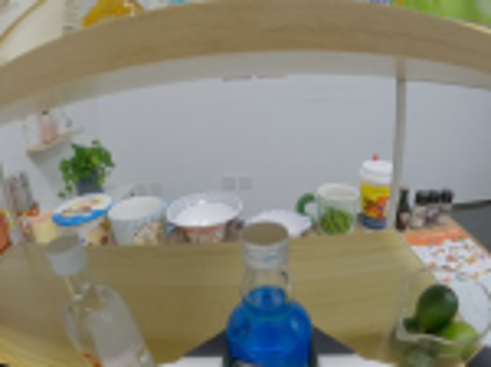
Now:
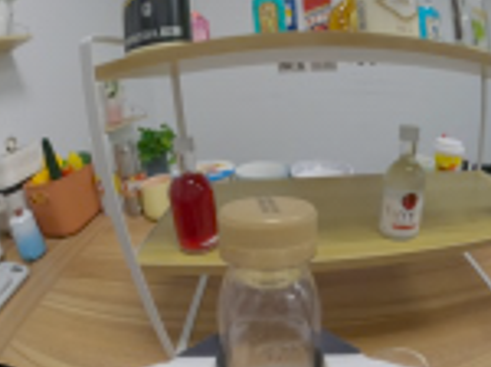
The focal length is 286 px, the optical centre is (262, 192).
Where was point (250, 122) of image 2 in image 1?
[194, 135]
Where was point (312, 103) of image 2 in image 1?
[259, 113]
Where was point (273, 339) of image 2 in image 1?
moved
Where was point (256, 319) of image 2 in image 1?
moved
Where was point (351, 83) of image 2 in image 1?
[302, 91]
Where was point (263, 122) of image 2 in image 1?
[207, 134]
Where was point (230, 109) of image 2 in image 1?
[174, 121]
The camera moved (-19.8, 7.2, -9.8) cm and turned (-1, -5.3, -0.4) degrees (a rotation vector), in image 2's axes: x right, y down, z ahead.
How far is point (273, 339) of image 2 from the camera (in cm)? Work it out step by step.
In image 1: it moved, so can't triangulate
Depth ≈ 8.8 cm
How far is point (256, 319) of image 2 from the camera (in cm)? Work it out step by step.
In image 1: it moved, so can't triangulate
Depth ≈ 8.8 cm
